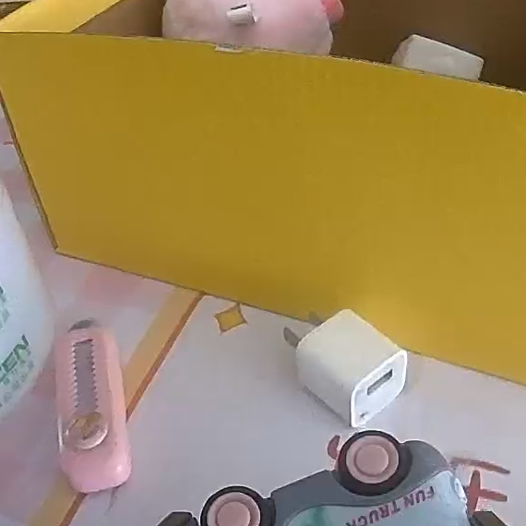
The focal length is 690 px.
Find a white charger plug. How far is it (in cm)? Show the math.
Pixel: (348, 362)
Edges: (309, 331), (392, 400)
Span in pixels = √((392 − 309)² + (400 − 331)²) = 108 px
Physical span ≈ 3.8 cm
Depth = focal length × physical span / span in pixels = 690 × 3.8 / 108 = 24.3 cm
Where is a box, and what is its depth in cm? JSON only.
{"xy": [455, 212], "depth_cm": 20.4}
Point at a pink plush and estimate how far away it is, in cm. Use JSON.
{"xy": [235, 0], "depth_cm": 26.9}
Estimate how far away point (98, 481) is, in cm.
22.3
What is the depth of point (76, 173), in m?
0.259
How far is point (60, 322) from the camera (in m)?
0.281
